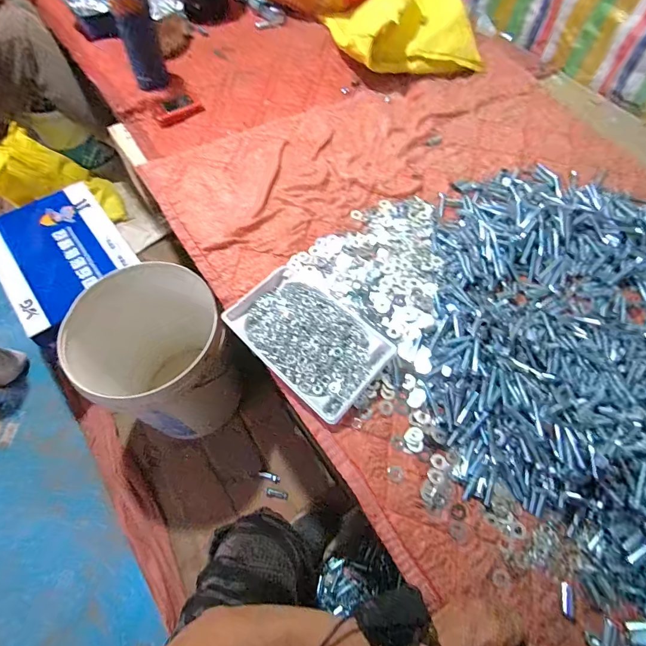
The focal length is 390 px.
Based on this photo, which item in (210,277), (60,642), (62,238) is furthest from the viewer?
(62,238)

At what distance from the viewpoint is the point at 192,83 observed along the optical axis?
34.85 inches

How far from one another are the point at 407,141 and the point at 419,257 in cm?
30.4

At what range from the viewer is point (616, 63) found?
0.845m

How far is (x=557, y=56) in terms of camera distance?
93.6 cm

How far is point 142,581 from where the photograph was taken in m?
0.796

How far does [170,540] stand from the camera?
85.2cm

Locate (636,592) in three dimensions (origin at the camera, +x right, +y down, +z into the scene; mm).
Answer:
(374, 324, 462)

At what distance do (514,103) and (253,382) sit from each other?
891 millimetres

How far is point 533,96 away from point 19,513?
1.509 metres

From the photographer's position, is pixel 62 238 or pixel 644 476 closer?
pixel 644 476

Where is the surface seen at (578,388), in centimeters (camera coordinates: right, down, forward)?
(35.9, 9.4, 55.6)

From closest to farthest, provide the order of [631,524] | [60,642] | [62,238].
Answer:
[631,524], [60,642], [62,238]

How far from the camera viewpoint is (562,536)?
498 mm

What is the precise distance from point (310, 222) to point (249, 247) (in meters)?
0.124

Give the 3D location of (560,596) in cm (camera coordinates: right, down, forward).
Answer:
(28.5, 33.0, 46.2)

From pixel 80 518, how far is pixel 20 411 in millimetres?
328

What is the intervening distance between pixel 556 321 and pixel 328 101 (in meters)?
0.656

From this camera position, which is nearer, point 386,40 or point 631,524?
point 631,524

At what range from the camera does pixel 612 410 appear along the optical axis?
522mm

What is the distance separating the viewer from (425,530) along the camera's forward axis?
1.615 ft

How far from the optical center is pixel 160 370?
1018 mm
